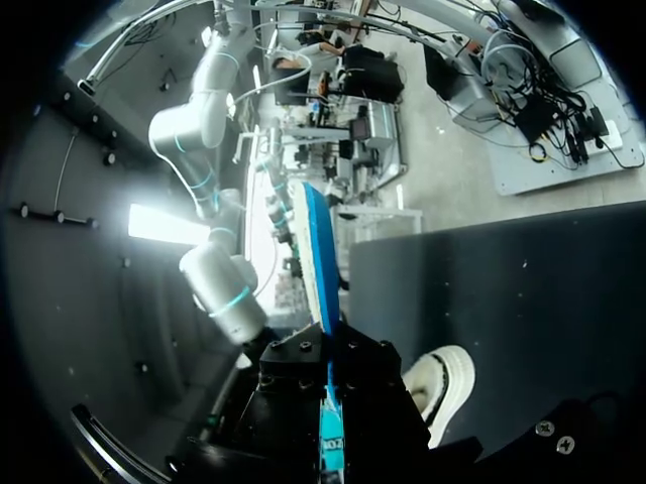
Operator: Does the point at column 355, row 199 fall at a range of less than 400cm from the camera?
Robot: yes
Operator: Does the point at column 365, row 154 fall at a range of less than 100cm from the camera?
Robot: no
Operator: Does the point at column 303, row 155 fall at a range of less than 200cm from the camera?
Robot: no
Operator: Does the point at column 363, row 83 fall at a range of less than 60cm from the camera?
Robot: no
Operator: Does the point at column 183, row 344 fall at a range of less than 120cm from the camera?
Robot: no
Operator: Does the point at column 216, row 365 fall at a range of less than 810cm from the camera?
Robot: yes
